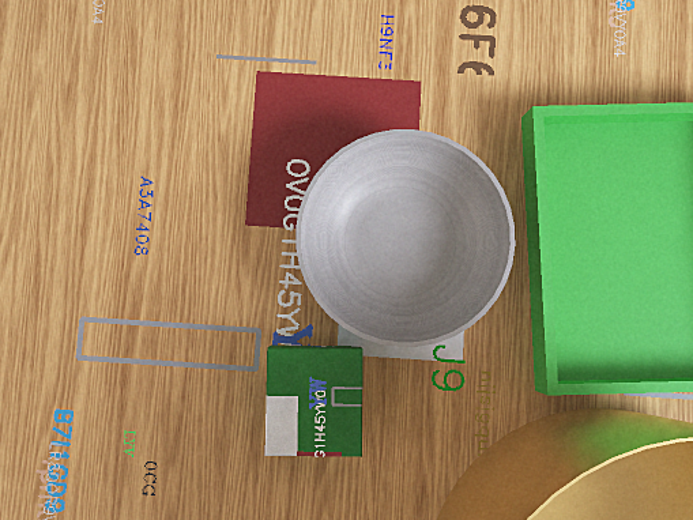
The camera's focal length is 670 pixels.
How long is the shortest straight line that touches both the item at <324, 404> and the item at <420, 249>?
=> around 0.6 centimetres
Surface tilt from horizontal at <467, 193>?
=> around 46°
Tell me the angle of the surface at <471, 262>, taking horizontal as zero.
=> around 40°
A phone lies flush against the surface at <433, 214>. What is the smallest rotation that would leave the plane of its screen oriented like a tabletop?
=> around 0°
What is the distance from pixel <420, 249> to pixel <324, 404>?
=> around 12.0 centimetres
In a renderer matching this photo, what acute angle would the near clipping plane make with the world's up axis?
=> around 85°
